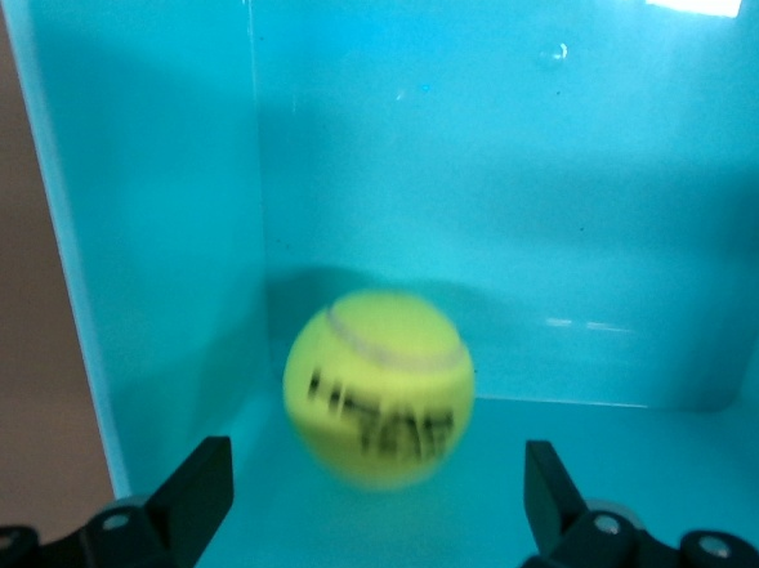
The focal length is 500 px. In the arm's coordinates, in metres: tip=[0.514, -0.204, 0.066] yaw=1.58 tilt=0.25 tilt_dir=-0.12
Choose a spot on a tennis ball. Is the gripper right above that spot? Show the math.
Tennis ball: pixel (379, 383)
Going straight down, the gripper lands at: (383, 444)
Error right in the picture ≈ -0.002 m
Error up in the picture ≈ 0.019 m
Picture right, in the arm's axes = (cos(yaw), sin(yaw)) = (cos(1.58), sin(1.58)) = (-0.009, 1.000)
Picture up, in the arm's axes = (-sin(yaw), cos(yaw)) = (-1.000, -0.009)
Move = error right × picture right + error up × picture up = -0.002 × (-0.009, 1.000) + 0.019 × (-1.000, -0.009) = (-0.019, -0.002) m
Target = tip + move = (0.514, -0.204) + (-0.019, -0.002) = (0.495, -0.206) m
Distance to move = √((-0.019)² + (-0.002)²) = 0.019 m
Lined up (within 0.02 m)? 0.019 < 0.02, so yes
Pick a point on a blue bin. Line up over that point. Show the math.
Blue bin: pixel (568, 151)
Going straight down, the gripper lands at: (383, 444)
Error right in the picture ≈ 0.070 m
Error up in the picture ≈ 0.088 m
Picture right, in the arm's axes = (cos(yaw), sin(yaw)) = (cos(1.58), sin(1.58)) = (-0.009, 1.000)
Picture up, in the arm's axes = (-sin(yaw), cos(yaw)) = (-1.000, -0.009)
Move = error right × picture right + error up × picture up = 0.070 × (-0.009, 1.000) + 0.088 × (-1.000, -0.009) = (-0.089, 0.069) m
Target = tip + move = (0.514, -0.204) + (-0.089, 0.069) = (0.425, -0.135) m
Distance to move = √((-0.089)² + 0.069²) = 0.113 m
Lined up before the move (within 0.02 m)? 0.113 ≥ 0.02, so no
